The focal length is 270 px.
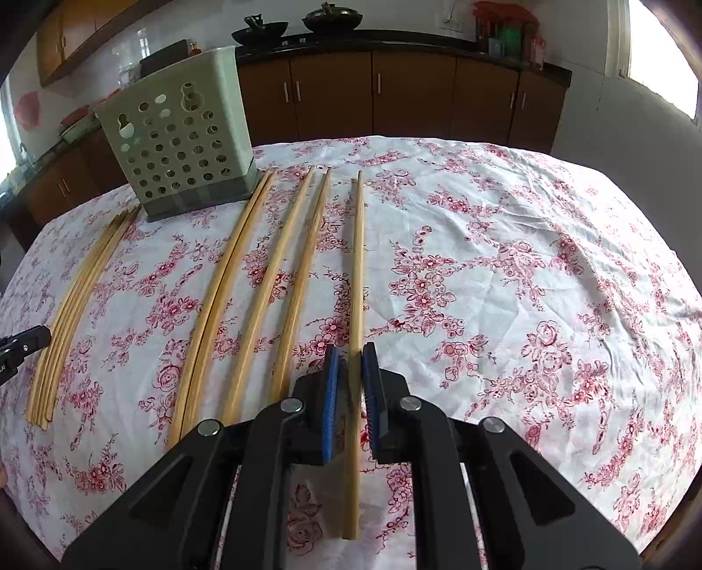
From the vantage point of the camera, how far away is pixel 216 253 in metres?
0.187

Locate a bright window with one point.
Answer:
(662,52)

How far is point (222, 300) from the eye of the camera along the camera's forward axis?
0.155 meters

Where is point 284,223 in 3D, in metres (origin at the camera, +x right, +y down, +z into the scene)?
(-0.052, -0.048, 0.205)

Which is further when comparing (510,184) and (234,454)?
(510,184)

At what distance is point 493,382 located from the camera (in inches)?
4.62

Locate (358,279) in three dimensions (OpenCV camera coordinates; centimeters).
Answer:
(0.5, -0.3, 16.1)

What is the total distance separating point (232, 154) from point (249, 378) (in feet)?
0.599

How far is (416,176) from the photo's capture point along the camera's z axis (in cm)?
24.9

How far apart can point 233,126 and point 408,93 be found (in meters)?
1.266

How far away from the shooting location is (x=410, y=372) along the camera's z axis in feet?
0.413

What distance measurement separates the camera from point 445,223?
0.200 m

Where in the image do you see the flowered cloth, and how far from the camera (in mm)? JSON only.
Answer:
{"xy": [526, 285], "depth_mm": 156}

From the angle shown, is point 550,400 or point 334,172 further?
point 334,172

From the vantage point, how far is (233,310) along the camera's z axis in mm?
153

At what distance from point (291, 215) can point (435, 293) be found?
0.389 ft

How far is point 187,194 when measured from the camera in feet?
0.711

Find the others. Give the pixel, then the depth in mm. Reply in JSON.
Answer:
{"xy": [263, 285], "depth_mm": 160}

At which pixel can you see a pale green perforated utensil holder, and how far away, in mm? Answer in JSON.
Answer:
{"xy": [175, 145], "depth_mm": 175}

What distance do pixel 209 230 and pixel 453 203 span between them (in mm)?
212

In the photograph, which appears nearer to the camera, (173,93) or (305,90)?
(173,93)
